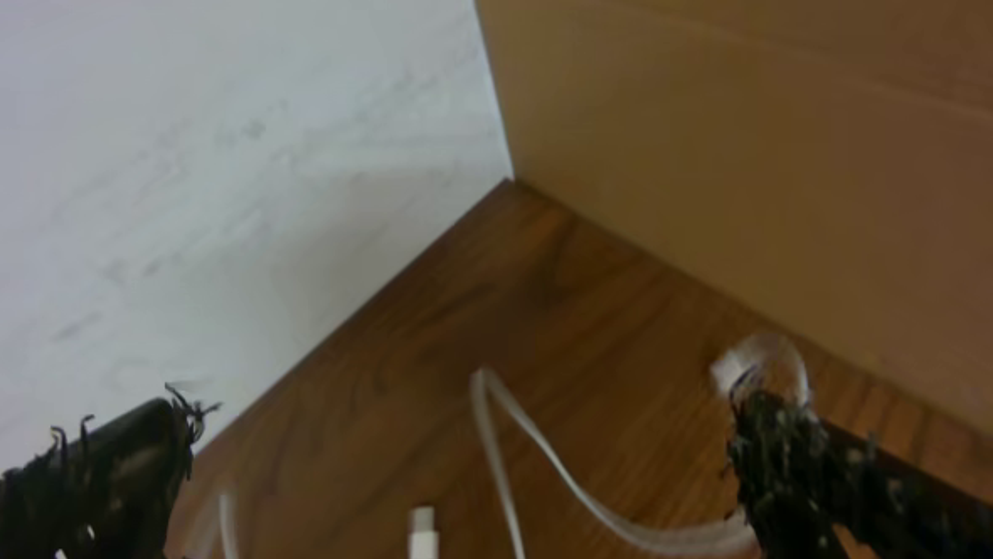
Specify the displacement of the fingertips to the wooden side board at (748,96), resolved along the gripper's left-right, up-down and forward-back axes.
Right by 127 mm; up by 37 mm; forward by 170 mm
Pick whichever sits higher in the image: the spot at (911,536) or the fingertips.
The fingertips
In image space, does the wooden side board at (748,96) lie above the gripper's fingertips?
Yes
